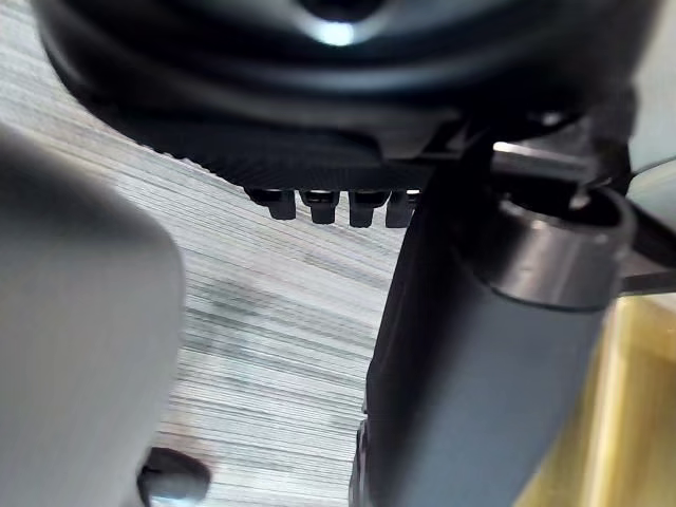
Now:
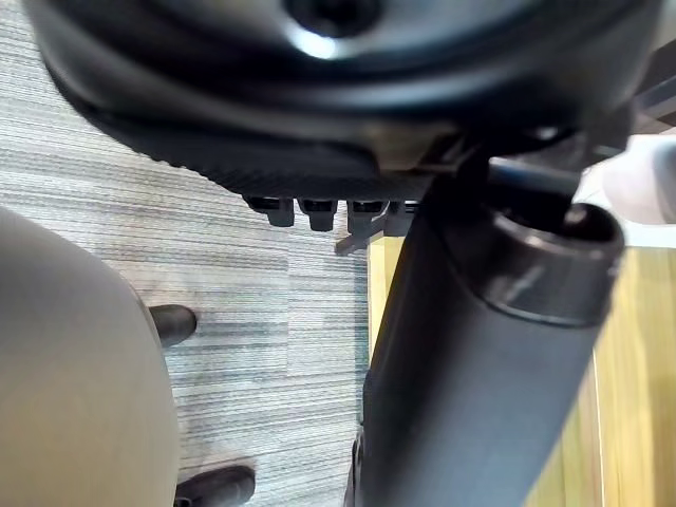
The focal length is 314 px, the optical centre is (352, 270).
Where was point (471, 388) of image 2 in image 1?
moved
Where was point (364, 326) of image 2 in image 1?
hidden
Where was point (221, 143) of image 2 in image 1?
on the gripper
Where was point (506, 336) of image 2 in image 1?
moved
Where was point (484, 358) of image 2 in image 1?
moved
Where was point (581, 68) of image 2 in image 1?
on the gripper
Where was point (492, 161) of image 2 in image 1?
moved
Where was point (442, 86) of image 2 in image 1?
moved
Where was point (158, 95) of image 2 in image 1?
on the gripper
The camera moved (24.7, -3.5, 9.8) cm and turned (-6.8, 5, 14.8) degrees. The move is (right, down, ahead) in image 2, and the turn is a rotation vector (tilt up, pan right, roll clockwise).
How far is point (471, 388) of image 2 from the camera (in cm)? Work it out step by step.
In image 1: it moved, so can't triangulate
Depth ~ 4.5 cm
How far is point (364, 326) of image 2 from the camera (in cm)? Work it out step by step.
In image 1: hidden, so can't triangulate
Depth ~ 64.6 cm
